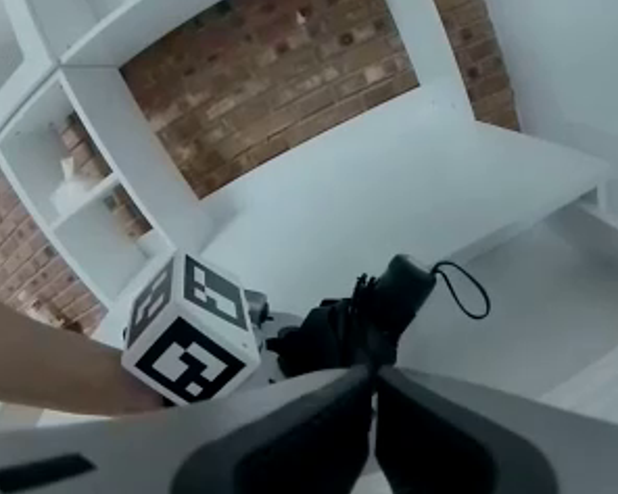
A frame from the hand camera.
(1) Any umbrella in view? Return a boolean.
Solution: True
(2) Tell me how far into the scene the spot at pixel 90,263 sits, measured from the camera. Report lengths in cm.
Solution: 77.0 centimeters
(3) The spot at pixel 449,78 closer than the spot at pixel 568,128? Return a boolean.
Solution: True
